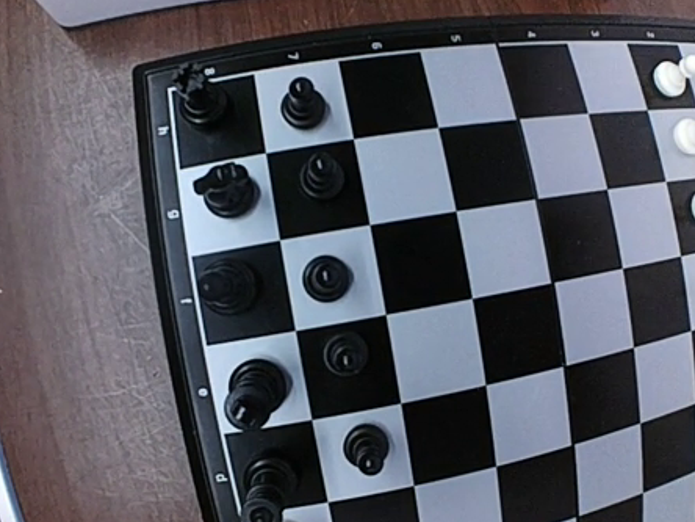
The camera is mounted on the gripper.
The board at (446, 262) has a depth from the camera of 19 cm.
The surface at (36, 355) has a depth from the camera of 19 cm.
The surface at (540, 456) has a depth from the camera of 18 cm.
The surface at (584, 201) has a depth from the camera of 19 cm.
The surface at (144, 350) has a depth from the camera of 19 cm.
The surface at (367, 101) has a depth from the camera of 19 cm.
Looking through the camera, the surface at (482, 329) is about 18 cm away.
